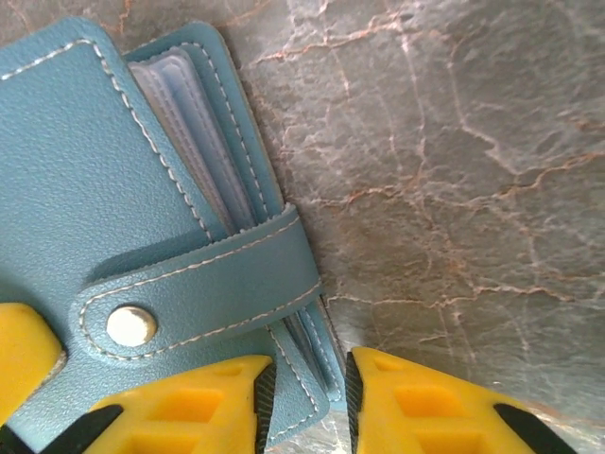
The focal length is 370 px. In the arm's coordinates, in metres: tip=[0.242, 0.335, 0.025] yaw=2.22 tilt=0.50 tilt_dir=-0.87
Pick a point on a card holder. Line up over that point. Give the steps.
Card holder: pixel (112, 226)
Spot straight below the gripper: (307, 363)
Gap right in the picture ≈ -0.031 m
Gap up in the picture ≈ 0.041 m
Picture right, in the arm's axes = (cos(yaw), sin(yaw)) = (cos(2.22), sin(2.22)) = (-0.605, 0.797)
Picture up, in the arm's axes = (-sin(yaw), cos(yaw)) = (-0.797, -0.605)
Move = gap right × picture right + gap up × picture up = -0.031 × (-0.605, 0.797) + 0.041 × (-0.797, -0.605) = (-0.014, -0.050) m
New position = tip + move = (0.242, 0.335) + (-0.014, -0.050) = (0.228, 0.285) m
Distance to move = √((-0.014)² + (-0.050)²) = 0.052 m
Lined up to begin with (within 0.02 m)? 0.052 ≥ 0.02, so no
